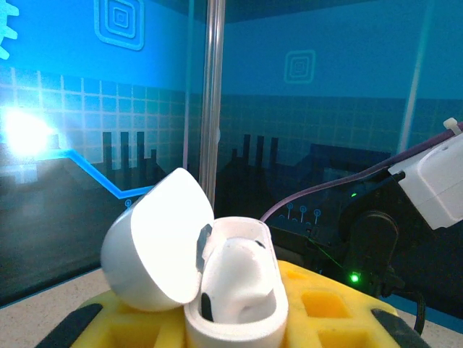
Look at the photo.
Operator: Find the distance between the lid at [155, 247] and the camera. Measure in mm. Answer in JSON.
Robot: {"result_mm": 63}
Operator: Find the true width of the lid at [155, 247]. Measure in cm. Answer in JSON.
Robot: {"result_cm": 2.6}
